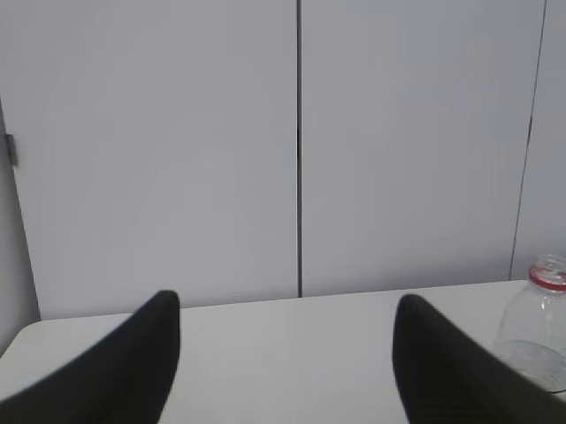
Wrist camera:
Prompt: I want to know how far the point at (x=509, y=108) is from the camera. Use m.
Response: Its depth is about 0.645 m.

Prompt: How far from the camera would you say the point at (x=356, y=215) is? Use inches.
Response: Somewhere near 25.9 in.

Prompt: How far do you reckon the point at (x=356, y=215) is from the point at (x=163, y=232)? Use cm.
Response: Around 28.4 cm.

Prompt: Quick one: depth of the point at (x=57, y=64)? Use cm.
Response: Approximately 52.1 cm.

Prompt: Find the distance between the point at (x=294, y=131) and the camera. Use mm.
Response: It's roughly 596 mm from the lens.

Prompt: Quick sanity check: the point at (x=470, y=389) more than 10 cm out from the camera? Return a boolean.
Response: false

